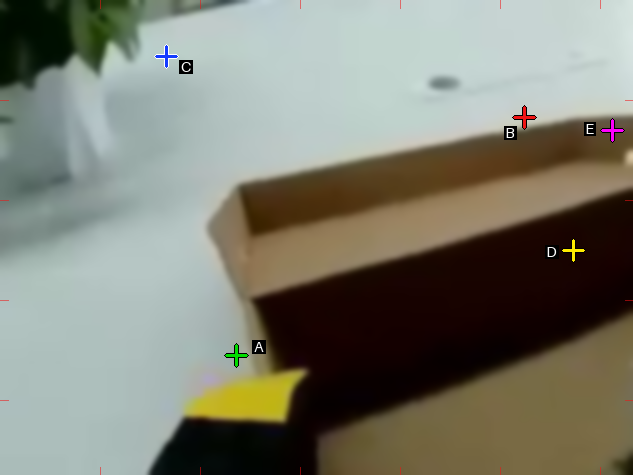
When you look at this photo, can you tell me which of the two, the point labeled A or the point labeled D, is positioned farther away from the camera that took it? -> the point labeled A
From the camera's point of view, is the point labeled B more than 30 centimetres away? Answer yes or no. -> yes
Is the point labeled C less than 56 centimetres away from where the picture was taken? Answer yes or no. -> no
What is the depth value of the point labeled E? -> 35.2 centimetres
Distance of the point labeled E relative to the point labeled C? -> 72.0 centimetres
